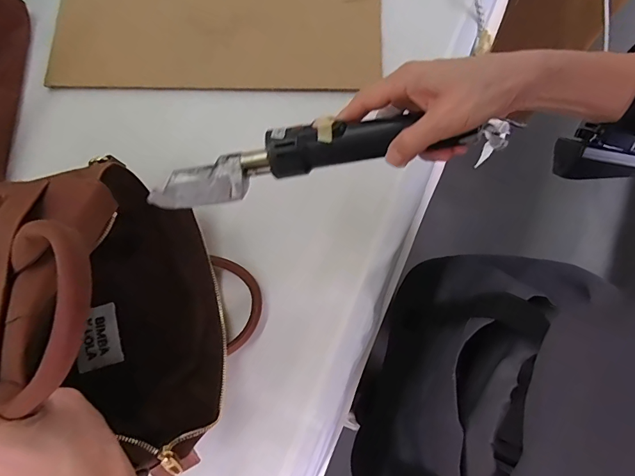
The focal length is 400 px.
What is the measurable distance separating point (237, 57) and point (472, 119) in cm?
33.9

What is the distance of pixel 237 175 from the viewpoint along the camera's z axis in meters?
0.331

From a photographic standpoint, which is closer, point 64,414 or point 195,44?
point 64,414

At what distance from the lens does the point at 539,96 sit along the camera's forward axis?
26.3 cm

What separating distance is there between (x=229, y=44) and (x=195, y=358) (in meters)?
0.364

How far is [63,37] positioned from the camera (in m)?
0.484

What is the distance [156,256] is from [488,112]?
34.9 centimetres

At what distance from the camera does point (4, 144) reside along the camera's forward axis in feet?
1.603

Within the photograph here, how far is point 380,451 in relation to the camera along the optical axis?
58.3 centimetres

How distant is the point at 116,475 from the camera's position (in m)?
0.246

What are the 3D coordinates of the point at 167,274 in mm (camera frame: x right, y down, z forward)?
(-153, 38, 433)

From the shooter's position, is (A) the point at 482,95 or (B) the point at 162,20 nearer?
(A) the point at 482,95

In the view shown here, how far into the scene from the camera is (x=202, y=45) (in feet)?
1.646

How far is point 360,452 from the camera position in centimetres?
65.9

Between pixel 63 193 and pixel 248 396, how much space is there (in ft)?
0.796

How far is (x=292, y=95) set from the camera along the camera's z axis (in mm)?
470

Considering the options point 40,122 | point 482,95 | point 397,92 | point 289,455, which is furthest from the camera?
point 40,122

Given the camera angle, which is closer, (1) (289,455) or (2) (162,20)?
(1) (289,455)

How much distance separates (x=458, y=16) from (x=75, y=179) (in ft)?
1.536

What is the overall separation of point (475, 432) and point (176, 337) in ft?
0.945

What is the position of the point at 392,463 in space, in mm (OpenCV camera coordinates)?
(101, 304, 531)

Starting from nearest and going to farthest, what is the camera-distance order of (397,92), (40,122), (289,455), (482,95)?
(482,95) → (397,92) → (289,455) → (40,122)

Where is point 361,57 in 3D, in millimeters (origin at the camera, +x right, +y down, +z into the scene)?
(54, -215, 476)
